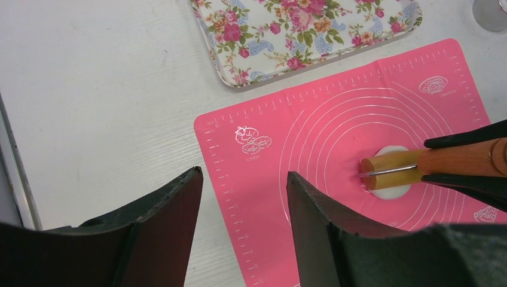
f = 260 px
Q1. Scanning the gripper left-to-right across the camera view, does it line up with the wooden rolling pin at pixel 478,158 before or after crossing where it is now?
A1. after

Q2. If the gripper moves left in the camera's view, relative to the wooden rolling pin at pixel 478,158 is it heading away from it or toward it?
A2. away from it

